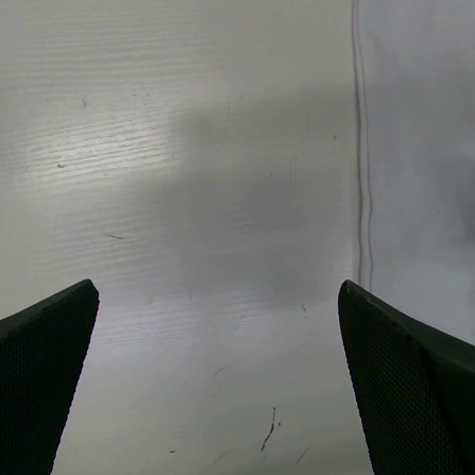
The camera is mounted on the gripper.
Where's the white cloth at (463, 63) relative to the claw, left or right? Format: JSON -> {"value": "right"}
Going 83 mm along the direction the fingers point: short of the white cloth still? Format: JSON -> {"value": true}
